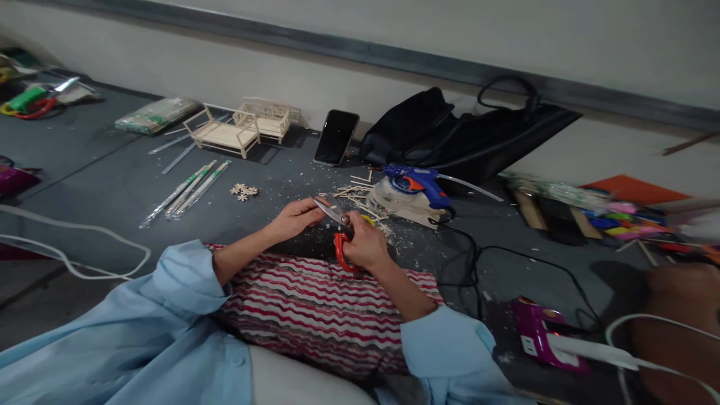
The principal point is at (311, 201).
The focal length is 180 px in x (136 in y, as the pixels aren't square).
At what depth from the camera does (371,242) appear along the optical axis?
28.0 centimetres

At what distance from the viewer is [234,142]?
43.4 cm

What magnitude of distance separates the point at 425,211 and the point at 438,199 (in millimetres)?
179

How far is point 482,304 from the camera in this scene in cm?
32.1

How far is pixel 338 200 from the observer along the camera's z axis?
0.416 meters

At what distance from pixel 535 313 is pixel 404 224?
0.268 meters

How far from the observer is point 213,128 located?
1.542 feet

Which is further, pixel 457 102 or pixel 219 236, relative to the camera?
pixel 457 102

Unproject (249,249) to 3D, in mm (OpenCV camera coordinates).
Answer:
(-95, 98, 272)

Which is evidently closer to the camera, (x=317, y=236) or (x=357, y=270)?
(x=357, y=270)

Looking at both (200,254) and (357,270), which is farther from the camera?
(357,270)

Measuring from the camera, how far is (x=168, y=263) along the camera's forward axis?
0.824 ft

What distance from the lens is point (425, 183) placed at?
30.1 centimetres

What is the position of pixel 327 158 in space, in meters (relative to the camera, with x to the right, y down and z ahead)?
(0.042, -0.151, 0.471)

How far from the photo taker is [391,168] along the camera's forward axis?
0.312m

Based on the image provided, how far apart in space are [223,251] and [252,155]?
13.50 inches

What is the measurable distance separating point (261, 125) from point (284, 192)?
0.276m

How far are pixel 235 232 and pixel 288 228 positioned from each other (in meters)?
0.144

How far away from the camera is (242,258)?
0.888 ft

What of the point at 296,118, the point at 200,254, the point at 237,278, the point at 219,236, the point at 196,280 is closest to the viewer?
the point at 196,280

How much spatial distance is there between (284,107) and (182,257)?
52.3 centimetres

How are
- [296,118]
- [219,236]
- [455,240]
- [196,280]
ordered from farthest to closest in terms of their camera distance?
[296,118] > [455,240] > [219,236] > [196,280]

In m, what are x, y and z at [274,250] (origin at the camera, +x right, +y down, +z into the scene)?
(-0.070, 0.123, 0.337)
